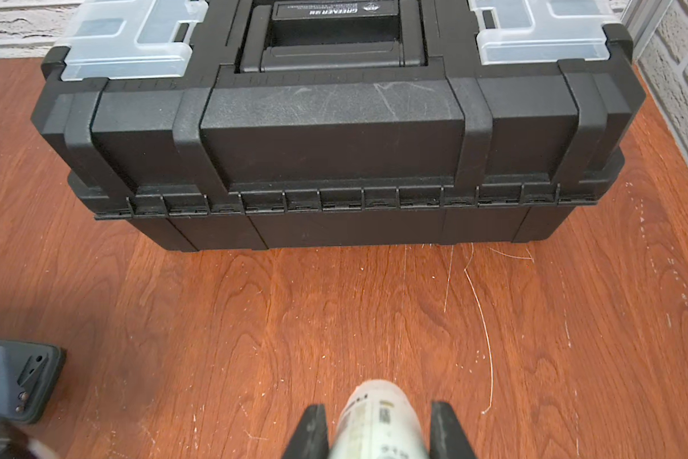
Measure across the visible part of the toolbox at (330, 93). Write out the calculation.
Physical size ≈ 38.1 cm
Endpoints: (37, 102), (640, 85)
Apparent size = √((640 - 37)² + (102 - 85)²) = 603 px
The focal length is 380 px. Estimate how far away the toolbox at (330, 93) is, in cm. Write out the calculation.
Distance from the camera = focal length · physical size / apparent size = 380 · 38.1 / 603 = 24.0 cm
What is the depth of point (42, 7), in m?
0.496
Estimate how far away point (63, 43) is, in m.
0.260
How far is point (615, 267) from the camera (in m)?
0.359
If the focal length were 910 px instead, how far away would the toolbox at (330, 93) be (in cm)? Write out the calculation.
Distance from the camera = focal length · physical size / apparent size = 910 · 38.1 / 603 = 57.5 cm
